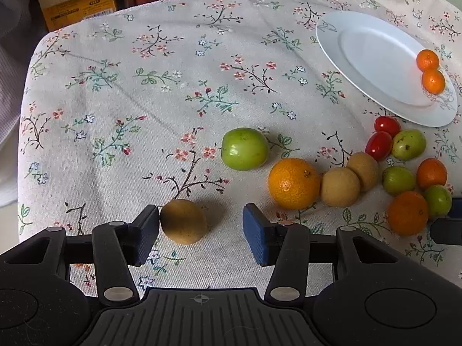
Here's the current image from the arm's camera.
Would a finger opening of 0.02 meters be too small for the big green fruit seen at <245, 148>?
yes
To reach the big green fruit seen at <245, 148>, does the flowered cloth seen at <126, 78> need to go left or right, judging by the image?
right
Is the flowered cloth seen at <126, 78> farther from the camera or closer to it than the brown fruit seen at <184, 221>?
farther
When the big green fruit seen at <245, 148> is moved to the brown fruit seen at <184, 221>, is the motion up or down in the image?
down
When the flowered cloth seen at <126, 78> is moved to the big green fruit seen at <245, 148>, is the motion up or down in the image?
down
